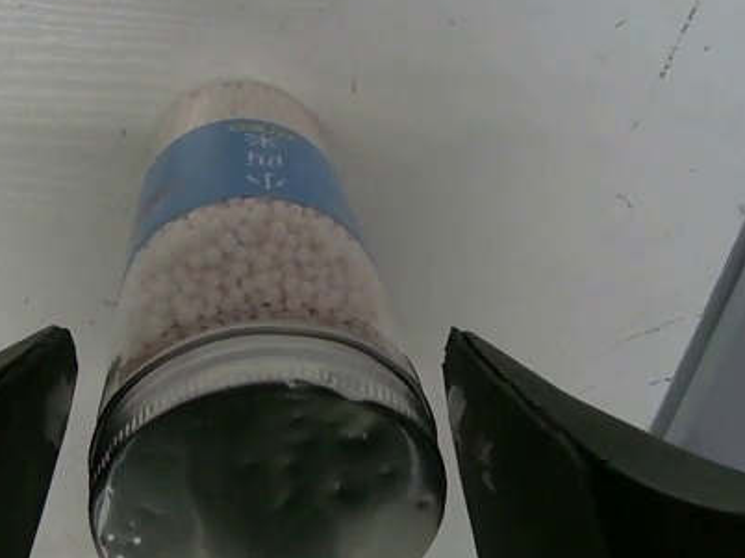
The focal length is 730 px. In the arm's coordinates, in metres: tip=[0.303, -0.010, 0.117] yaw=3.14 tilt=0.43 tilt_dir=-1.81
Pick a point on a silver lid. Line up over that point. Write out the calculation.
Silver lid: at (271, 475)
Spot straight below the gripper: (258, 343)
Error right in the image ≈ 0.000 m
Error up in the image ≈ 0.004 m
Image right, in the arm's axes = (cos(yaw), sin(yaw)) = (cos(3.14), sin(3.14)) = (-1.000, 0.002)
Image up, in the arm's axes = (-sin(yaw), cos(yaw)) = (-0.002, -1.000)
Move = error right * image right + error up * image up = 0.000 * (-1.000, 0.002) + 0.004 * (-0.002, -1.000) = (0.000, -0.004) m
Target = tip + move = (0.303, -0.010) + (0.000, -0.004) = (0.303, -0.014) m
Length of the move = sqrt(0.000^2 + (-0.004)^2) = 0.004 m
Lined up before moving (within 0.02 m)? 0.004 < 0.02, so yes
